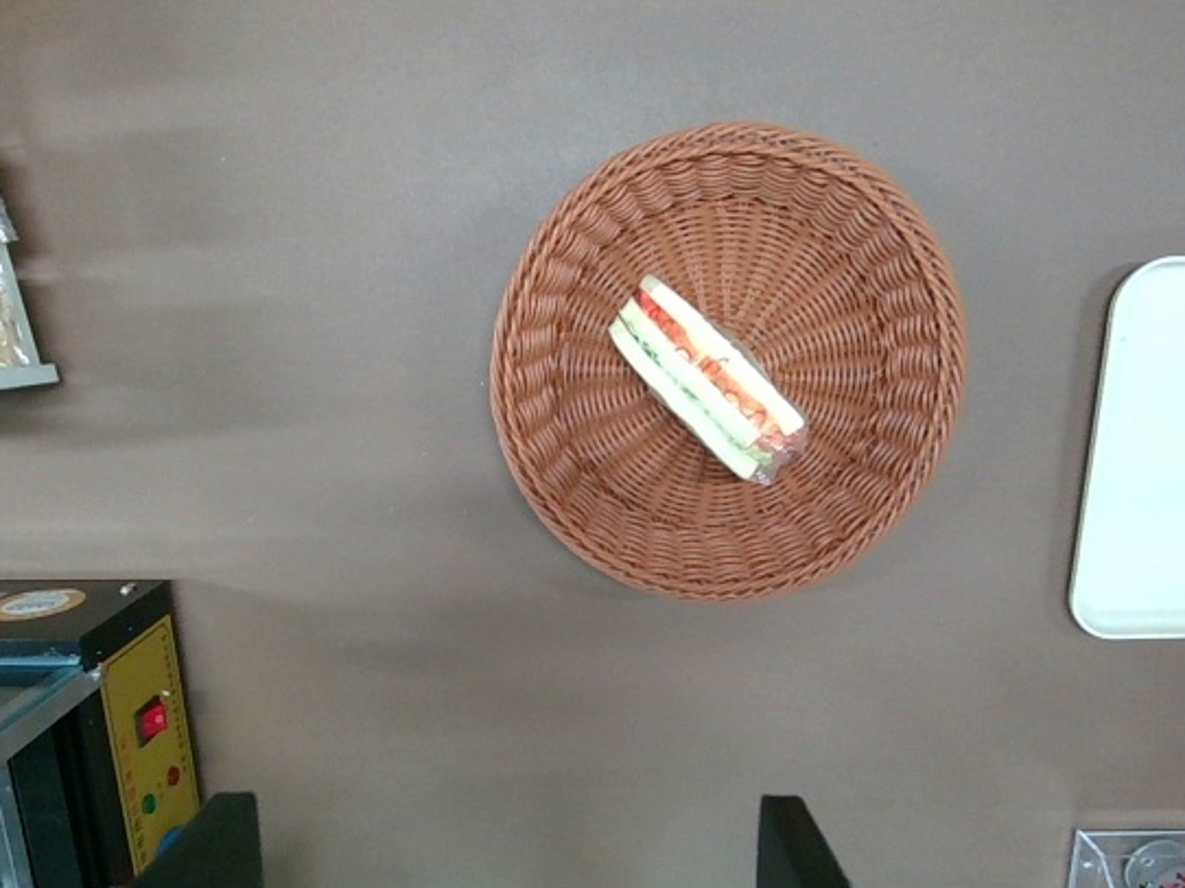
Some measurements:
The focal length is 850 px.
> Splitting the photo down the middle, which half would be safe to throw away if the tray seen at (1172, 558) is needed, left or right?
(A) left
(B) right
A
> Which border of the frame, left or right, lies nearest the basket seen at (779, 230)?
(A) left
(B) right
B
